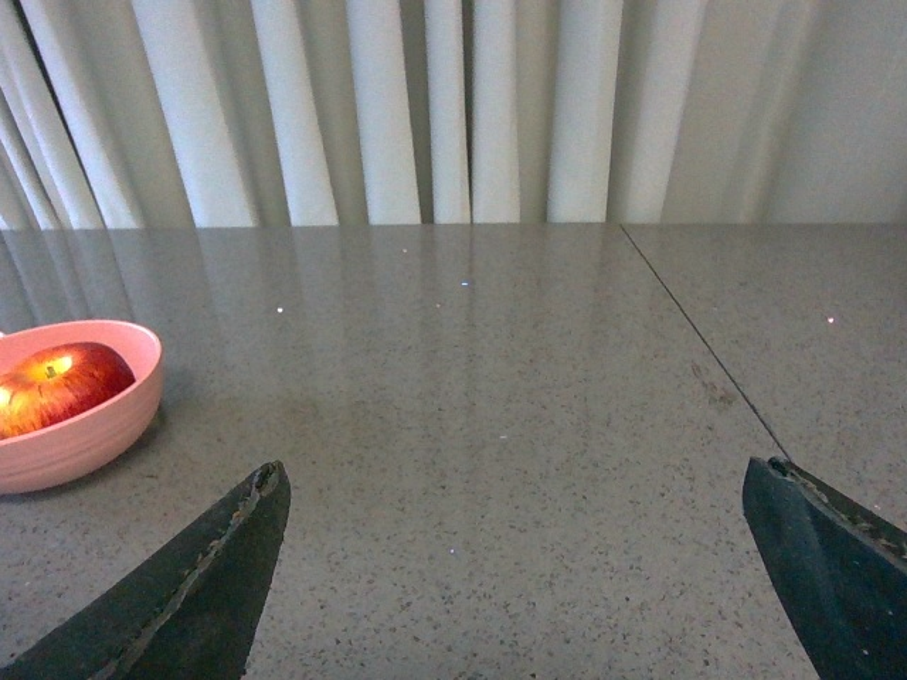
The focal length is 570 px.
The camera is 228 mm above the work surface.
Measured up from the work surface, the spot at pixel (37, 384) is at 59 mm.
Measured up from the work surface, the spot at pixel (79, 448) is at 40 mm.
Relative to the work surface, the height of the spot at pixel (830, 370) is 0 mm.
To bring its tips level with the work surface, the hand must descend 158 mm.
